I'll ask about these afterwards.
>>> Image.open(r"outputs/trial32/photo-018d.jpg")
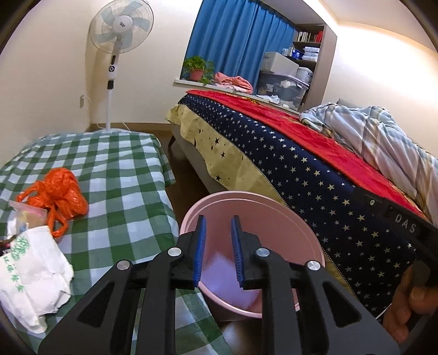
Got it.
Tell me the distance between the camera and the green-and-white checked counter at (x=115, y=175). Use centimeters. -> 27.2 cm
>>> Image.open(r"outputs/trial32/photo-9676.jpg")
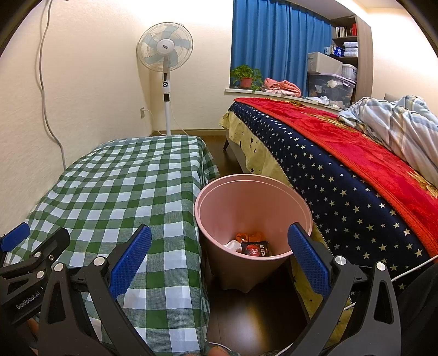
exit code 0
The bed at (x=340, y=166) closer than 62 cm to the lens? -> yes
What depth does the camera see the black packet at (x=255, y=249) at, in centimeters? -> 44.3 cm
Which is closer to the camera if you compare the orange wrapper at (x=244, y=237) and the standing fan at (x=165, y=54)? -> the orange wrapper
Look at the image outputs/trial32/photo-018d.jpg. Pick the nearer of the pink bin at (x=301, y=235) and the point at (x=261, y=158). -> the pink bin at (x=301, y=235)
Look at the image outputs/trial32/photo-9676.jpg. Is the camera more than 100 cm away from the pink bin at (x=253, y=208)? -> no
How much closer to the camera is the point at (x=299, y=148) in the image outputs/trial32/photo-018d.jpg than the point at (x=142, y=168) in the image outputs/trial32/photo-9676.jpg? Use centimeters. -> 10.4 cm
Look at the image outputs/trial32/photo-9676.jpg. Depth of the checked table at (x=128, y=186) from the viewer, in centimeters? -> 36.6 cm
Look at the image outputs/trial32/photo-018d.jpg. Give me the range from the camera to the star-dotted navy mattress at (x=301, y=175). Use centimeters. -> 30.7 cm
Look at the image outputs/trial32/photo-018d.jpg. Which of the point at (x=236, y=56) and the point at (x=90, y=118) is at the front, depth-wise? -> the point at (x=90, y=118)
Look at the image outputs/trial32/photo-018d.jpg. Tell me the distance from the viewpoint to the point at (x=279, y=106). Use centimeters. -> 189.3 cm
